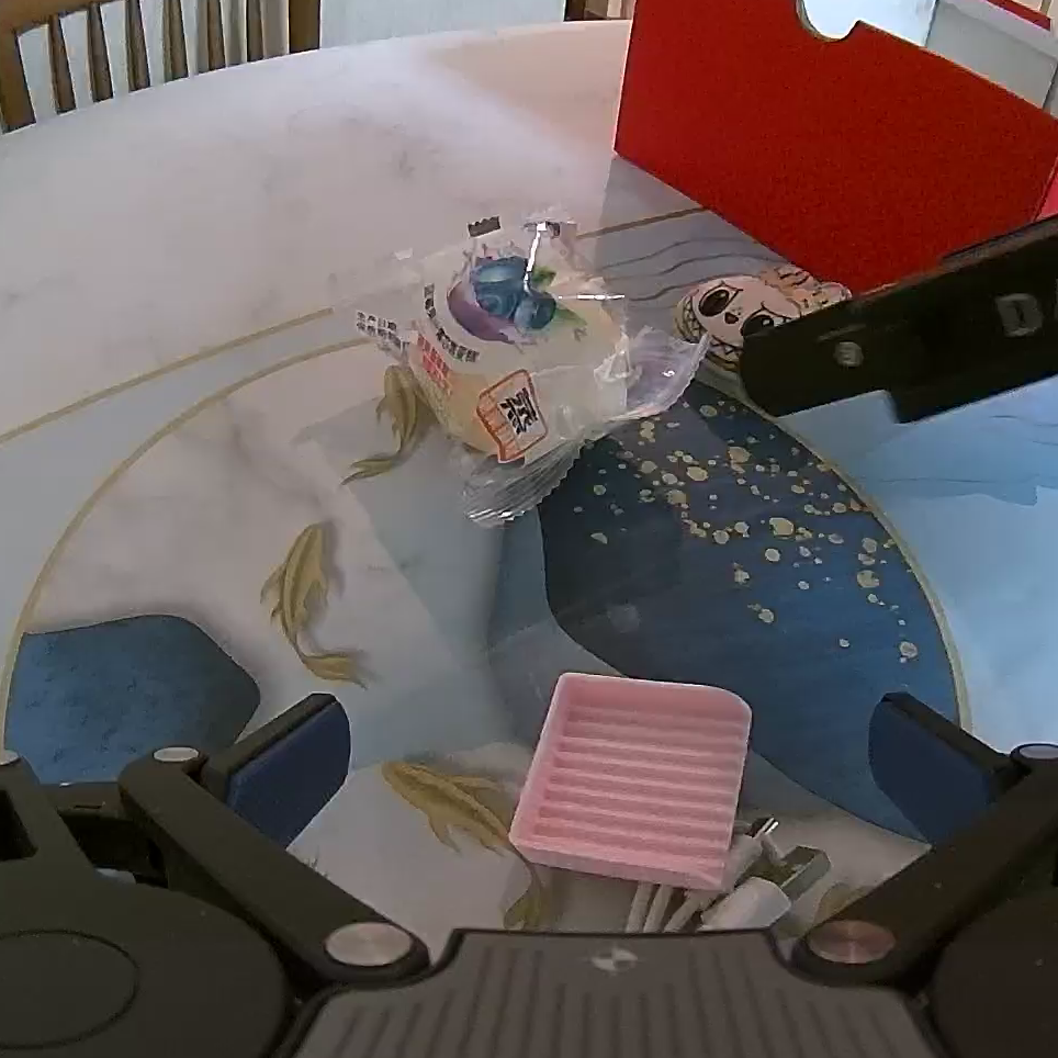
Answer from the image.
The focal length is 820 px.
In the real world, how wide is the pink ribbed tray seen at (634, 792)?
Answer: 4.4 cm
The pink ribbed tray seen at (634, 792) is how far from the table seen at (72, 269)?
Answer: 30.5 cm
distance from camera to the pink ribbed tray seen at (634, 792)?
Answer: 16.2 cm
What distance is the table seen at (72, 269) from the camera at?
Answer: 28.2 cm
